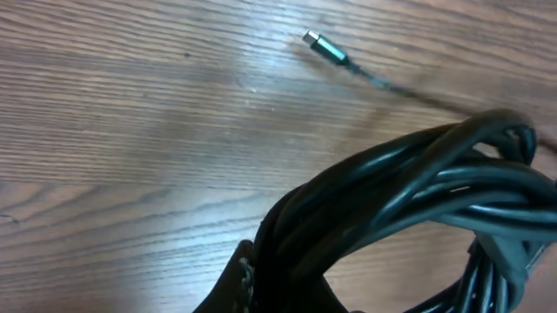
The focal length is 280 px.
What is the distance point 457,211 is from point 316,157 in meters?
0.151

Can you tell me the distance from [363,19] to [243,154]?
0.134 meters

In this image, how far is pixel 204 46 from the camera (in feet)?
0.634

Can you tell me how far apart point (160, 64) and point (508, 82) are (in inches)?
11.10

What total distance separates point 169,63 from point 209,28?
0.118 ft

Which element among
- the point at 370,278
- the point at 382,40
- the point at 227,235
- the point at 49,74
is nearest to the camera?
the point at 49,74

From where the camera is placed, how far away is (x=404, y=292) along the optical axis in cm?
28.7

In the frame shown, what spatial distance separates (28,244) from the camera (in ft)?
0.688

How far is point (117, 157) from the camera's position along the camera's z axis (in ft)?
0.668

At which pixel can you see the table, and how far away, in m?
(130, 130), 0.200 m

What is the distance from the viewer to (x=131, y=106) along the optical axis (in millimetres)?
196

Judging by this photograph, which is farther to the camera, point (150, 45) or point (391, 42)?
point (391, 42)

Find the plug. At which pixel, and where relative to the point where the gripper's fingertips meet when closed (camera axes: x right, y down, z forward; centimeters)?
(322, 45), offset (3.2, -11.5, 11.1)

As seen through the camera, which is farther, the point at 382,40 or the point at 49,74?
the point at 382,40

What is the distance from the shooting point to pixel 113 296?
0.233m

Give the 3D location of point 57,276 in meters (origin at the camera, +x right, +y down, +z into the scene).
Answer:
(-0.175, 0.095, 0.220)

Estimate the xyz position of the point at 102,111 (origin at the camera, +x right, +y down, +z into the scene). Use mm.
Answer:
(-122, -31, 194)

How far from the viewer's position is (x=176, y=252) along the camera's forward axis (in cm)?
23.2

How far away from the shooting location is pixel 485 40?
0.226 m

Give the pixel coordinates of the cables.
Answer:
(409, 188)
